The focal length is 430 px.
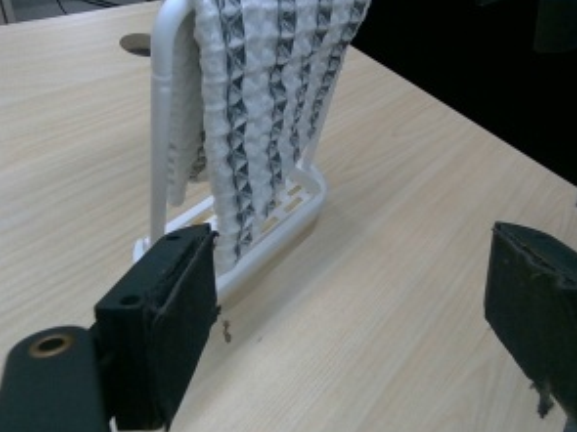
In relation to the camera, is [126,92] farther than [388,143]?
No

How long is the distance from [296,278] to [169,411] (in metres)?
0.24

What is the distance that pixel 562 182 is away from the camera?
1.567 feet

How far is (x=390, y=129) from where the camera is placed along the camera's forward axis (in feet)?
1.54

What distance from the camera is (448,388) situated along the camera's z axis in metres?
0.28

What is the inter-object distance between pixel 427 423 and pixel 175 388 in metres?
0.23

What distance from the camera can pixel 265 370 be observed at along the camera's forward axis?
25.9 cm

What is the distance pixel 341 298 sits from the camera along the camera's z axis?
0.31 metres

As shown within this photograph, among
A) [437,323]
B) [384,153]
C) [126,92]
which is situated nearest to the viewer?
[437,323]

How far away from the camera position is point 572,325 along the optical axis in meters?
0.07

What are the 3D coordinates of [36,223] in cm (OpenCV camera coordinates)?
(-16.7, 0.5, 29.4)

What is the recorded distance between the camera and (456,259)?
0.36 metres

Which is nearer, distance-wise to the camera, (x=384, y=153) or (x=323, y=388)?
(x=323, y=388)

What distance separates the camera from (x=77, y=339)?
67 millimetres

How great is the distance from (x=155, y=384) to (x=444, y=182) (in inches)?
16.03

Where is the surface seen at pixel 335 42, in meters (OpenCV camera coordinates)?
(0.026, -0.094, 0.229)

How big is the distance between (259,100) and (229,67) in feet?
0.10

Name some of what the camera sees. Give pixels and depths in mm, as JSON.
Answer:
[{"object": "white plastic rack", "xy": [161, 131], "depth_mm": 172}]
